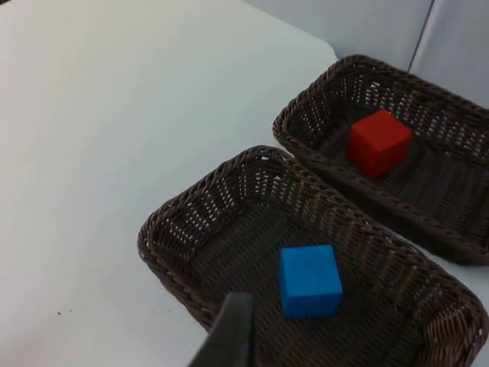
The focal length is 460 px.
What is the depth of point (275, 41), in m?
0.743
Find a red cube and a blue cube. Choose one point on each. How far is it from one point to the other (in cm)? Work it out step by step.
Red cube: pixel (378, 143), depth ≈ 51.2 cm
Blue cube: pixel (309, 280), depth ≈ 41.8 cm
Gap across the image ≈ 16.0 cm
Depth gap = 51.2 - 41.8 = 9.4 cm
Distance = √(gap across the image² + depth gap²) = √(16.0² + 9.4²) = 18.6 cm
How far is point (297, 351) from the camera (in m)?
0.430
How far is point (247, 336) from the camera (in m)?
0.090
